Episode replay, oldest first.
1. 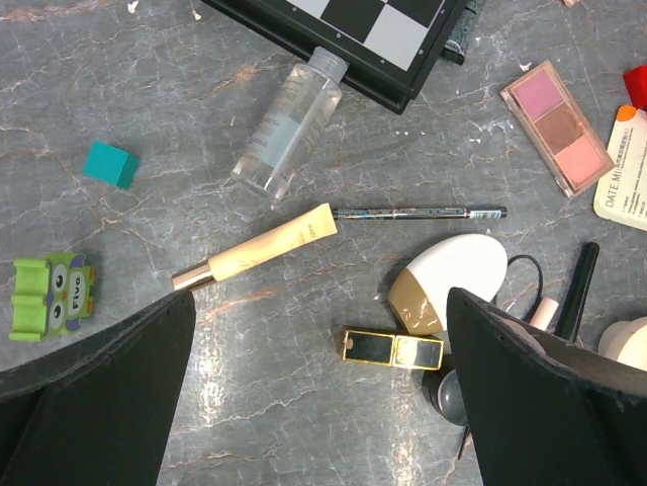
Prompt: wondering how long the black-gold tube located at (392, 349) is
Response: 3.0 inches.

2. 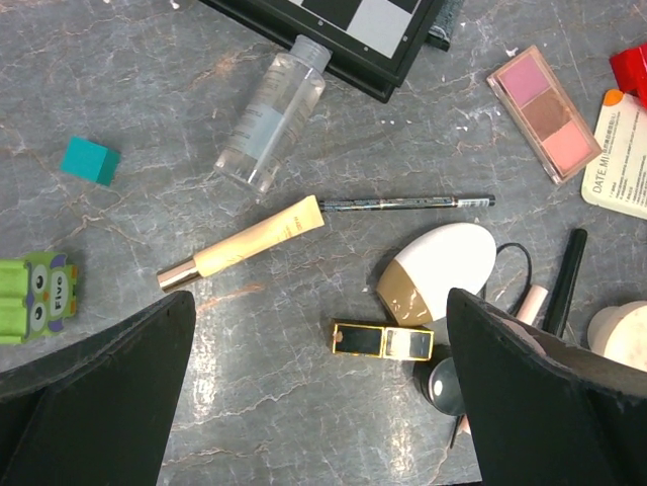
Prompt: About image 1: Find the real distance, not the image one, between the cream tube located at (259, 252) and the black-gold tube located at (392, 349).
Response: 4.8 inches.

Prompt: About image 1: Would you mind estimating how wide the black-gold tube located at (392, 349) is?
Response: 0.9 inches.

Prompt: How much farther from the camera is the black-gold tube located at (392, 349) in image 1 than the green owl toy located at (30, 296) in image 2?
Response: 2.7 inches.

